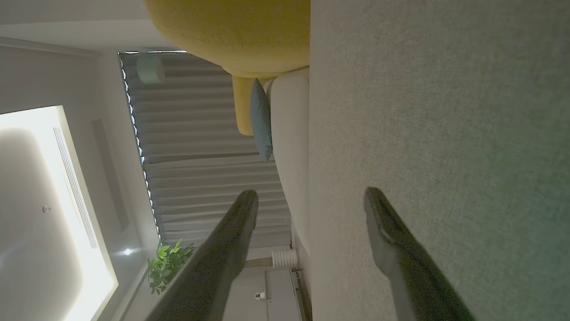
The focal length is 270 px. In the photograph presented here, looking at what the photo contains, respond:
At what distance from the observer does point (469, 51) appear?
106mm

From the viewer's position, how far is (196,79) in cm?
364.5

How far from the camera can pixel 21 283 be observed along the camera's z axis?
226.5cm

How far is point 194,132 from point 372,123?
3899 millimetres

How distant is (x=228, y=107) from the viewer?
3781 mm

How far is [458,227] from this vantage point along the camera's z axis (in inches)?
4.61

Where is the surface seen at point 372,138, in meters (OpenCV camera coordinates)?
(0.063, -0.016, 0.186)

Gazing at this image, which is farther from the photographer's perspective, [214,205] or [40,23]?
[214,205]

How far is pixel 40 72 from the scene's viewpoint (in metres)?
2.576

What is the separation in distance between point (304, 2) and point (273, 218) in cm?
400.3

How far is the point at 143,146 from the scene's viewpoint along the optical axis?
384.0cm

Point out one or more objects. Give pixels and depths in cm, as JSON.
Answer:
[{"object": "lit ceiling panel", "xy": [28, 202], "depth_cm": 243.0}, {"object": "leafy plant", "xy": [167, 264], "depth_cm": 345.1}]

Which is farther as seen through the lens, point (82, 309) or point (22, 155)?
point (82, 309)

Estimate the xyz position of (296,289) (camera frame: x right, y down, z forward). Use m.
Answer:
(0.127, 1.500, 2.994)

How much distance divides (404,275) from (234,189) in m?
4.116

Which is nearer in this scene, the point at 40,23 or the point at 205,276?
the point at 205,276

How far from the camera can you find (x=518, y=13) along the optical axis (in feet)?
0.284

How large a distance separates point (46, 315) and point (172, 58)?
3.064 m
